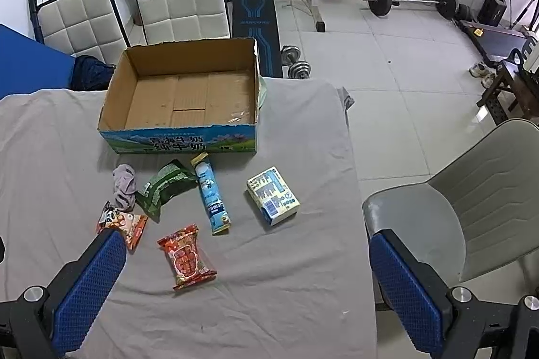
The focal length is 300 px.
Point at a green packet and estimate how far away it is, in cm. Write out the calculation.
Pixel: (173, 179)
Opposite edges: (143, 210), (187, 168)
Span in the image = √((187 − 143)² + (210 − 168)²) = 61 px
Physical span ≈ 13.5 cm
Distance = focal length × physical span ÷ span in the image = 300 × 13.5 ÷ 61 = 66.4 cm
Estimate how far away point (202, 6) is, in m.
1.266
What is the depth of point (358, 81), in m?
1.787
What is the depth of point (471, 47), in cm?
208.0
